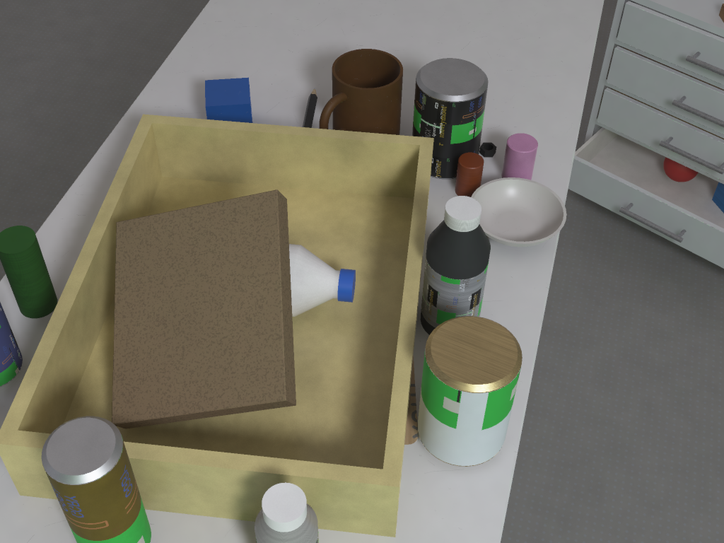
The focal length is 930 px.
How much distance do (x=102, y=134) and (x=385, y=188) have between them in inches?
65.12

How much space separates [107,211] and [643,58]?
143.8cm

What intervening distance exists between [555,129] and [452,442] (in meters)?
0.474

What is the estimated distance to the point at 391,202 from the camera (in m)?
0.980

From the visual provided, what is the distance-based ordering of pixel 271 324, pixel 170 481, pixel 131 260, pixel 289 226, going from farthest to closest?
pixel 289 226 → pixel 131 260 → pixel 271 324 → pixel 170 481

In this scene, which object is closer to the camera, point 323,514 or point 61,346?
point 323,514

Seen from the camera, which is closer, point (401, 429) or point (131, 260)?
point (401, 429)

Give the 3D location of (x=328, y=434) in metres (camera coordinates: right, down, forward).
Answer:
(-0.028, 0.137, 0.781)

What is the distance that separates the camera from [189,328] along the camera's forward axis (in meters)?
0.768

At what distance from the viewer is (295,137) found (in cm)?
94.3

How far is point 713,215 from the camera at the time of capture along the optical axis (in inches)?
81.84

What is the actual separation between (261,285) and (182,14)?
90.12 inches

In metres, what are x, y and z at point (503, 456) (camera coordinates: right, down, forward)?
(0.117, 0.153, 0.772)

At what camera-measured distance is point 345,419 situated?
2.598 ft

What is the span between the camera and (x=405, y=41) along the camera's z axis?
1194 mm

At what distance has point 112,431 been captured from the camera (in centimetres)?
62.6

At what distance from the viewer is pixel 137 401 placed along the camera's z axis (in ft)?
2.499
